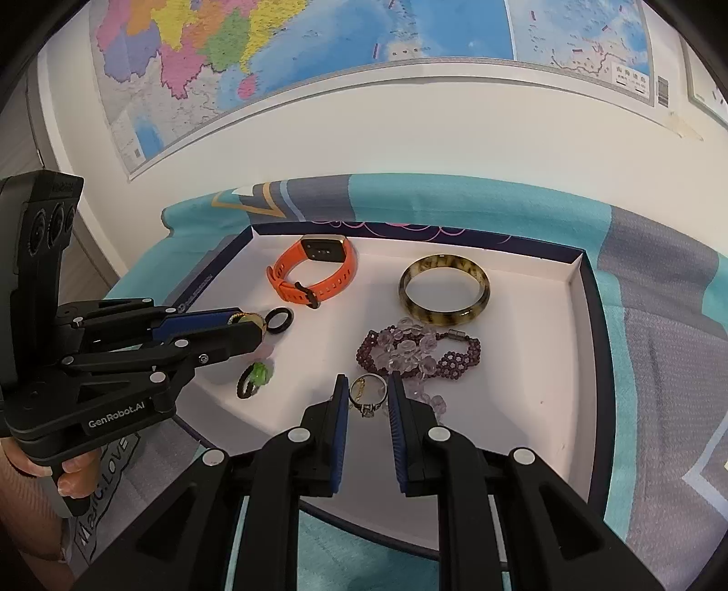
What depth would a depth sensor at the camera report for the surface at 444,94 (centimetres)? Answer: 17.4
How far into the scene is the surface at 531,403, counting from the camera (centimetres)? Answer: 12.2
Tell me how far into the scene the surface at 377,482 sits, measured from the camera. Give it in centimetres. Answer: 11.4
